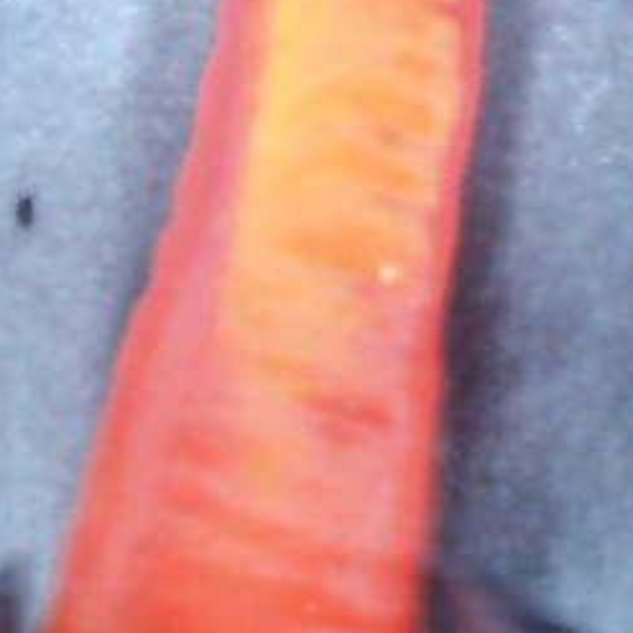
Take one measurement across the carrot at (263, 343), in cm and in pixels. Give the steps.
Physical span ≈ 3.2 cm
Edges: (131, 326), (439, 367)
Span in pixels = sqrt((439 - 131)^2 + (367 - 326)^2) = 311 px
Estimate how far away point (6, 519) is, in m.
0.150
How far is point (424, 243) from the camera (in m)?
0.116
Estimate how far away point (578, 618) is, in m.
0.139
